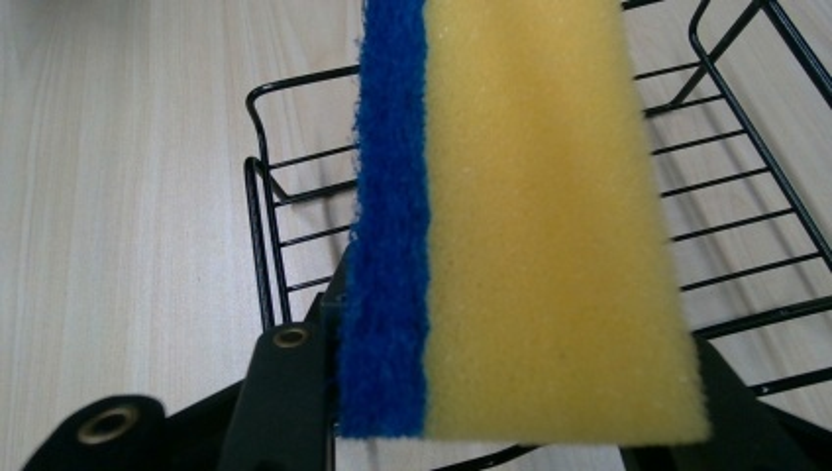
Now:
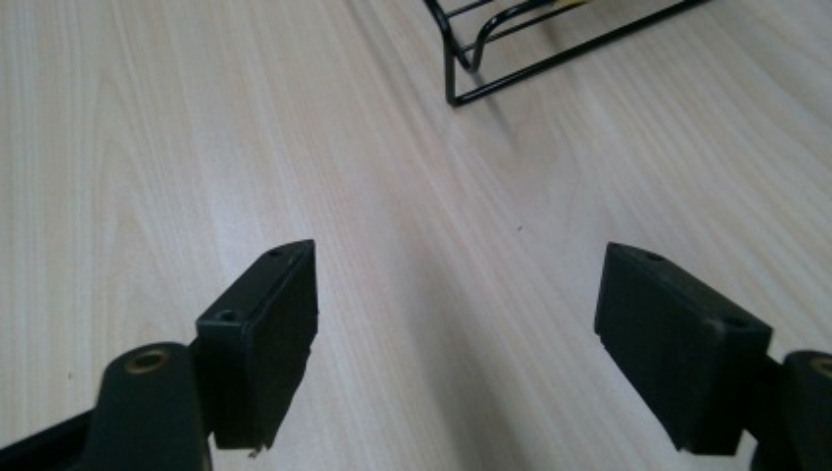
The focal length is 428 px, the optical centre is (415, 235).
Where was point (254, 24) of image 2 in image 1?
[156, 261]
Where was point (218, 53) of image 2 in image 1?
[112, 291]
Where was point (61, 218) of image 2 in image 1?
out of view
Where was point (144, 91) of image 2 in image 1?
[26, 321]
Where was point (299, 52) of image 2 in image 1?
[191, 311]
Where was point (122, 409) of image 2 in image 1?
on the gripper
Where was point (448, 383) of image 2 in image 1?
out of view
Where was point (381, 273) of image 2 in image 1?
out of view
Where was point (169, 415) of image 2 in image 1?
on the gripper
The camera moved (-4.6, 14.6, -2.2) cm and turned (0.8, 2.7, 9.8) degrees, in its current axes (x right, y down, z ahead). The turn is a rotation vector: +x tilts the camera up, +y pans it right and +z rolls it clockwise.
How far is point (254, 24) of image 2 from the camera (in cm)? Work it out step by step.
Same point in image 1: (156, 261)
Lens distortion: small
With the camera's turn undone = (156, 261) rotated by (-0.8, -2.7, -9.8) degrees = (136, 315)
Parallax in y = 315 - 24 = 291 px
Pixels from centre = 315 - 235 = 80 px
Depth = (focal length × move down - pixels from centre × move ahead) / parallax = (428 × 14.6 - 80 × (-2.2)) / 291 = (6248.8 - (-176)) / 291 = 6424.8 / 291 = 22.1 cm
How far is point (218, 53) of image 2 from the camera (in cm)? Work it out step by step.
Same point in image 1: (112, 291)
Lens distortion: small
With the camera's turn undone = (112, 291) rotated by (-0.8, -2.7, -9.8) degrees = (95, 354)
Parallax in y = 354 - 53 = 301 px
Pixels from centre = 354 - 235 = 119 px
Depth = (focal length × move down - pixels from centre × move ahead) / parallax = (428 × 14.6 - 119 × (-2.2)) / 301 = (6248.8 - (-261.8)) / 301 = 6510.6 / 301 = 21.6 cm
